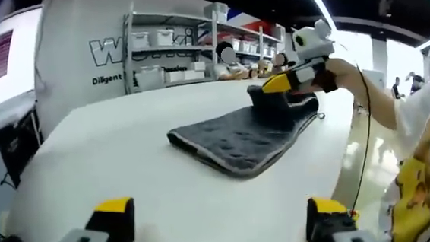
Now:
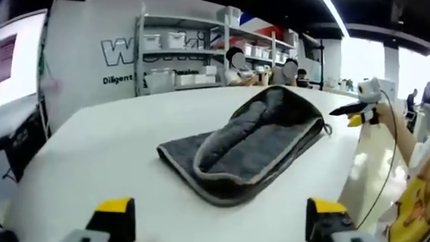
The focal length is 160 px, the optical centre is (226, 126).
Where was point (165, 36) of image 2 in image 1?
[153, 34]
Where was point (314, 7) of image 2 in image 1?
[302, 1]
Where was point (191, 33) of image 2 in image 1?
[179, 30]
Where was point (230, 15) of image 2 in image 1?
[217, 11]
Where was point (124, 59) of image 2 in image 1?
[113, 59]
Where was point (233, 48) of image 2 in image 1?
[223, 43]
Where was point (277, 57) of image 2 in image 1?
[265, 51]
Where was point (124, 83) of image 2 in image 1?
[113, 82]
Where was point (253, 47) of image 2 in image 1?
[240, 42]
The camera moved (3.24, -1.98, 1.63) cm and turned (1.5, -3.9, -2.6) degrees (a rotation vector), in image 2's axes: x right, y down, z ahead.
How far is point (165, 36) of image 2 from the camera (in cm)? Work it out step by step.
Same point in image 1: (153, 34)
Lens distortion: too large to triangulate
Depth ≈ 192.6 cm
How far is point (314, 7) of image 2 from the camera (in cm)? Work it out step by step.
Same point in image 1: (302, 1)
Lens distortion: too large to triangulate
Depth ≈ 287.5 cm
